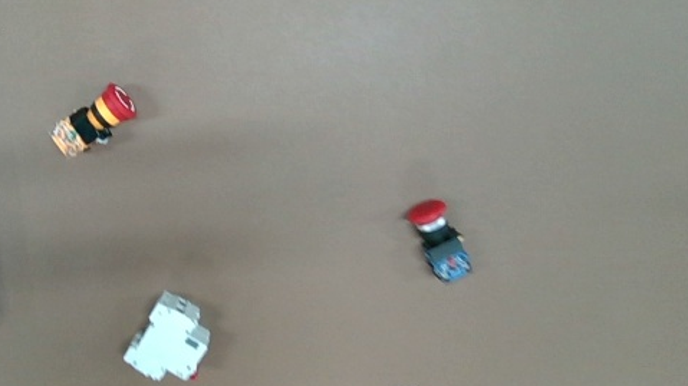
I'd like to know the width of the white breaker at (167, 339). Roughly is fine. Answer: 6 centimeters.
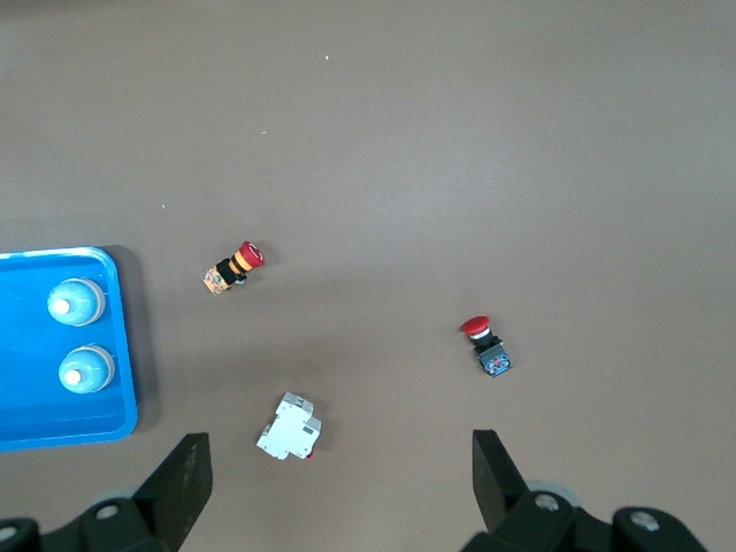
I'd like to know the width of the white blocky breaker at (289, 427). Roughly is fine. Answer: 6 centimeters.
